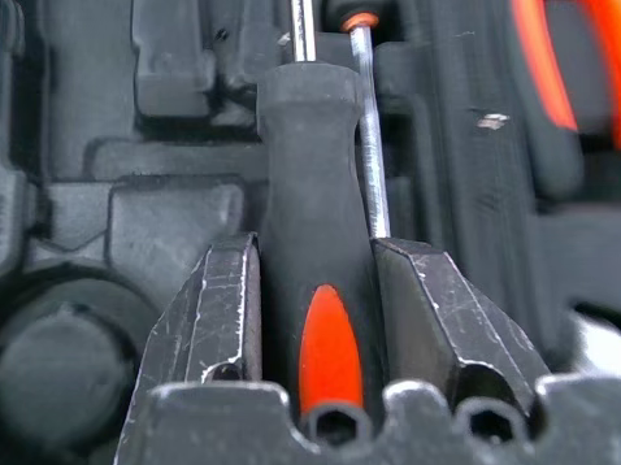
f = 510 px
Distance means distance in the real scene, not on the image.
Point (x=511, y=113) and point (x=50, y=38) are 13.0 centimetres apart.
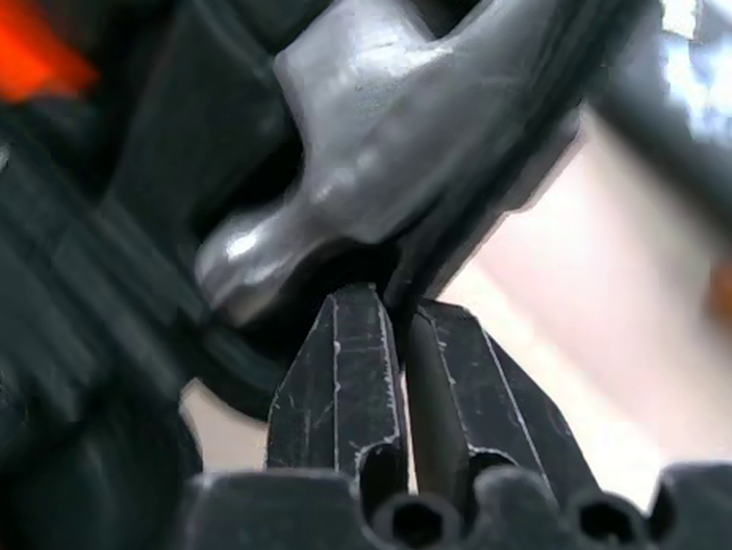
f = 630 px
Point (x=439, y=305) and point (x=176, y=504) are 7.3 centimetres apart.
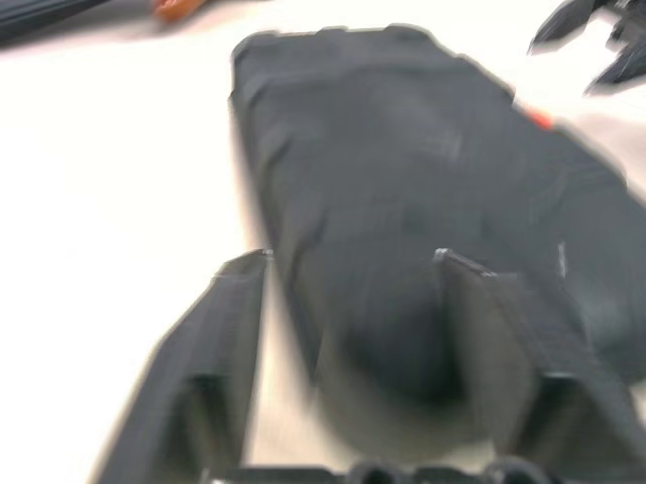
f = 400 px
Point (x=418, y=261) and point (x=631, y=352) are 5.7 centimetres apart.
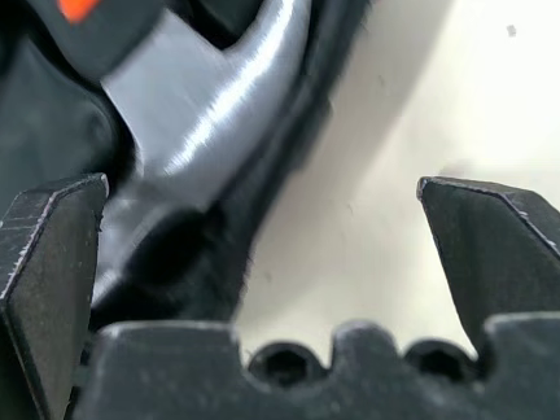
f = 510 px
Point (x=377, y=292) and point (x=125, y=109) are 7.1 centimetres apart.
